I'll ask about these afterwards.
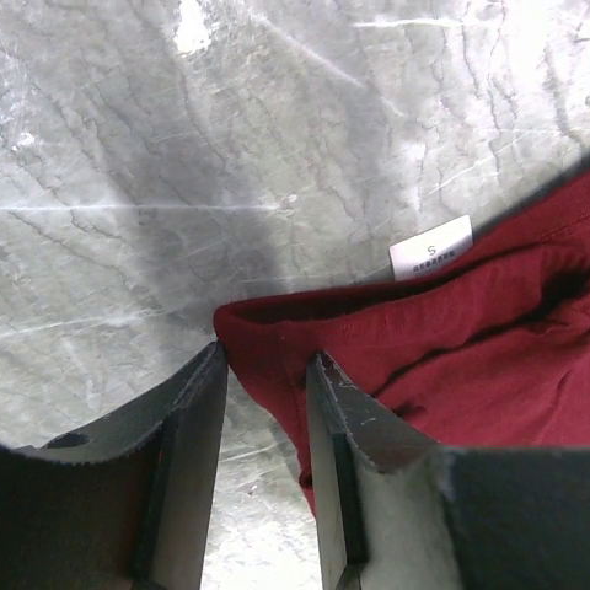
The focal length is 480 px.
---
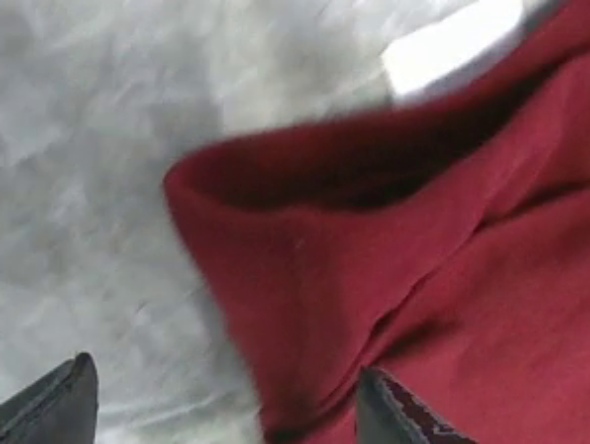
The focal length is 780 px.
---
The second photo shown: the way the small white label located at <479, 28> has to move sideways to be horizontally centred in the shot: left.
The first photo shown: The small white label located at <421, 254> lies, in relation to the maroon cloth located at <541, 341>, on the left side of it in the image.
